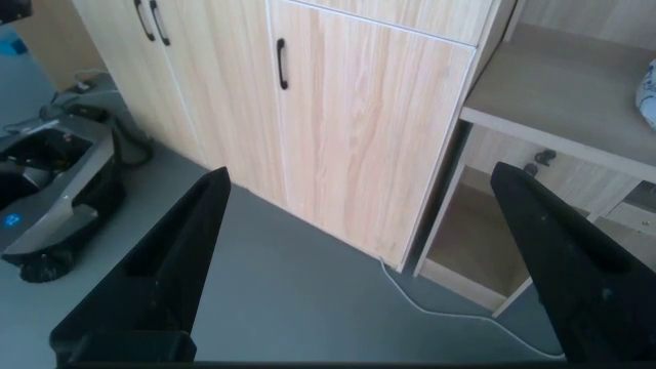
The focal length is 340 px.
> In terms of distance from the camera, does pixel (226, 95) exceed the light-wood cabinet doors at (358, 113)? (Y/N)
Y
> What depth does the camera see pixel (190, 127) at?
118.4 centimeters
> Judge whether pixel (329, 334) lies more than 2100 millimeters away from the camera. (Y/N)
N
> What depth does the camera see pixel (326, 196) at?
102.9 centimeters
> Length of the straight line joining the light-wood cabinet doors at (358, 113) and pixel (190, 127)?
70.0 centimeters
